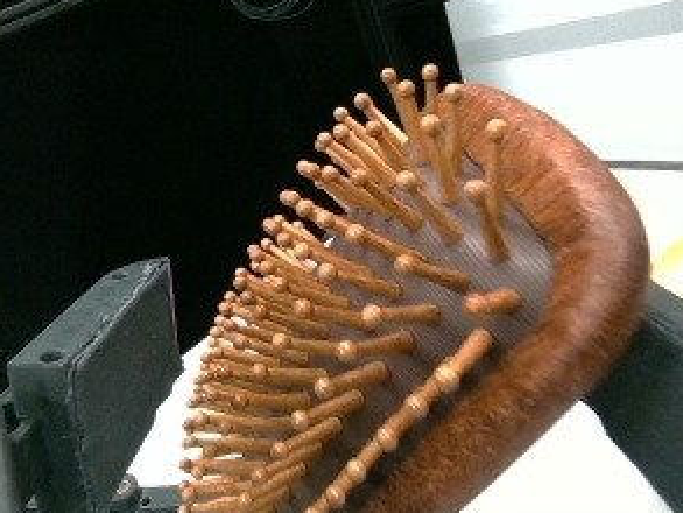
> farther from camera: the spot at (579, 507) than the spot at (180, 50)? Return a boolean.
false
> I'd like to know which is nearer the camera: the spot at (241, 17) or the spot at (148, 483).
the spot at (148, 483)
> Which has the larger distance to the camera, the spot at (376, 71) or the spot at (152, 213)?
the spot at (376, 71)
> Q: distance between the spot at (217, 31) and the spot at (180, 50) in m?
around 0.12m
